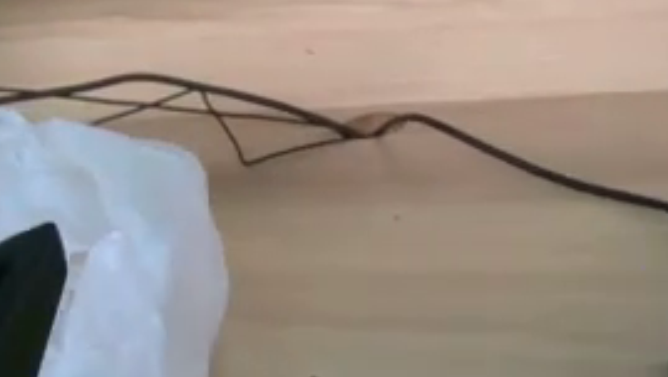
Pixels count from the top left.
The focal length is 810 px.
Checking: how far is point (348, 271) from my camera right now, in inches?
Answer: That's 15.1 in.
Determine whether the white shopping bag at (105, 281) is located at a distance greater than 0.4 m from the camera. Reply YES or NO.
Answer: NO
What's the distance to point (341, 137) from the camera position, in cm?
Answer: Somewhere near 52.8 cm.
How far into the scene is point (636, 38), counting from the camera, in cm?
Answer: Its depth is about 50.8 cm.
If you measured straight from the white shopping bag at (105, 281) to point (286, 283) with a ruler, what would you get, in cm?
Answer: Estimated: 11.8 cm.
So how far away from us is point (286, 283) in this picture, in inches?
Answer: It's 15.1 in away.
